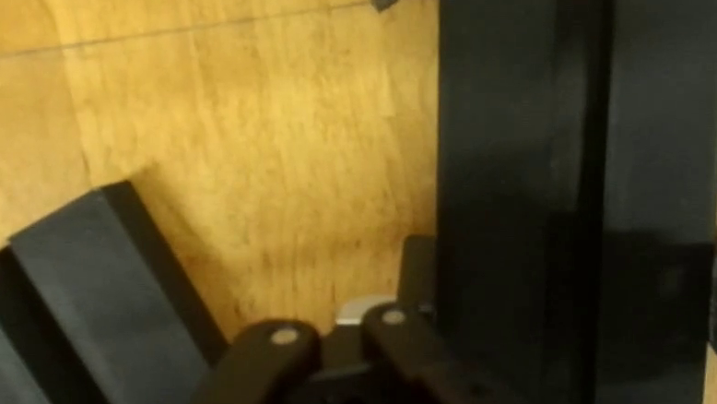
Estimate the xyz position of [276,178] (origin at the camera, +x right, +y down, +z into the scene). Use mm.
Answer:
(-20, -6, 169)

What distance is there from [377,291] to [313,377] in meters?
0.06

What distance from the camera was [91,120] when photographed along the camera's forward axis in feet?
0.56

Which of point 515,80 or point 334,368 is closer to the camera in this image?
point 334,368

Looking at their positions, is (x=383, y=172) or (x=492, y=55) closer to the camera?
(x=492, y=55)

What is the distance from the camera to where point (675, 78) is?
5.33 inches

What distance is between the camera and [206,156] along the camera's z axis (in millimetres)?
170

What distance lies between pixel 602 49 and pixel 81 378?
14.6 centimetres

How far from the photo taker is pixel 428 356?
0.346ft

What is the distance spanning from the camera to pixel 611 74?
0.14 metres

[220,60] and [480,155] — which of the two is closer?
[480,155]

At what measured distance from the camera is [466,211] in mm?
144

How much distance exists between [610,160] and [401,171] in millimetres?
50

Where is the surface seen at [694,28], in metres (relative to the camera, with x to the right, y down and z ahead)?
(0.070, -0.036, 0.133)

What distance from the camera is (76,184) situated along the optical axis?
0.18 meters

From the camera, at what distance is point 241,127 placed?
16.8 centimetres

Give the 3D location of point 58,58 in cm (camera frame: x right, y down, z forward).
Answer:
(-7.1, -3.4, 17.1)

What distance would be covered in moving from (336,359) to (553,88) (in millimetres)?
69

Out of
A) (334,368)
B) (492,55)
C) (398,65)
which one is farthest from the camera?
(398,65)

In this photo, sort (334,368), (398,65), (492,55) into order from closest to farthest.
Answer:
(334,368) → (492,55) → (398,65)

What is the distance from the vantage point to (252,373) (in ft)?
0.35

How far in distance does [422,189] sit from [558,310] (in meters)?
0.04

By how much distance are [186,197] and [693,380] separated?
0.13 meters
